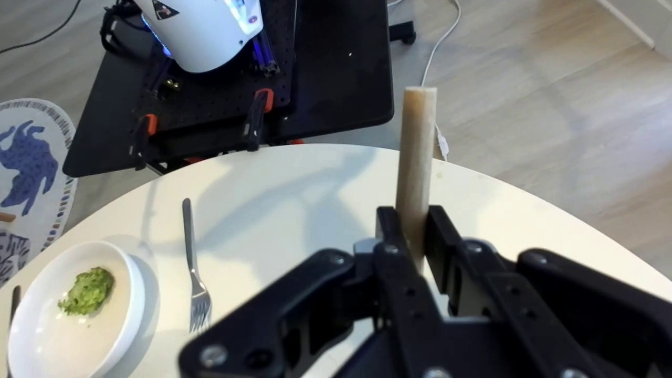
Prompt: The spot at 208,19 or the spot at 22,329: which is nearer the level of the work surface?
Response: The spot at 22,329

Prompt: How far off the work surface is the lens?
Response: 41 centimetres

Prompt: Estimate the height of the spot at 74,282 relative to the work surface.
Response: 2 centimetres

